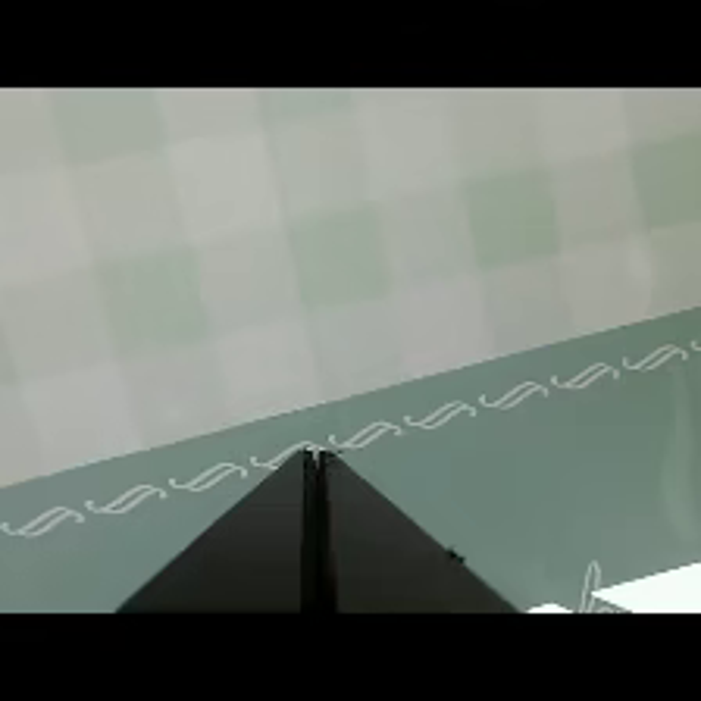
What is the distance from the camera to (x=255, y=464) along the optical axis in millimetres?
329

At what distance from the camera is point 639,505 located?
0.365 metres

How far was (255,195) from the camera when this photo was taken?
315 millimetres

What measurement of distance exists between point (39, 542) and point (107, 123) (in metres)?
0.176

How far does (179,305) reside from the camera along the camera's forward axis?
1.034ft

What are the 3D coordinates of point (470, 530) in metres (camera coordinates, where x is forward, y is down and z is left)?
(0.351, 0.078, -0.067)

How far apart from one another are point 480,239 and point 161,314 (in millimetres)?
143

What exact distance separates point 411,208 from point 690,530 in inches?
8.35

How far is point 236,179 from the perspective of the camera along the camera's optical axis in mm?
313

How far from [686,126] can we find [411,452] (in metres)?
0.196

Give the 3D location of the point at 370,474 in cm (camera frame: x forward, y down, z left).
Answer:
(33.9, 5.0, -2.0)

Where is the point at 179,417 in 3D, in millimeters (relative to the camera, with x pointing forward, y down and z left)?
(321, 23, 63)

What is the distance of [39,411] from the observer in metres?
0.311

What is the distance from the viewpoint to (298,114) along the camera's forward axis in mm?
314

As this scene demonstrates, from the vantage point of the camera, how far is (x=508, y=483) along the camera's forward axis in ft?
1.154

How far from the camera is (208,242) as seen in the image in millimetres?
314

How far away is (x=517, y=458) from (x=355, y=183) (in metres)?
0.147

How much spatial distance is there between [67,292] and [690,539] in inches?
12.42
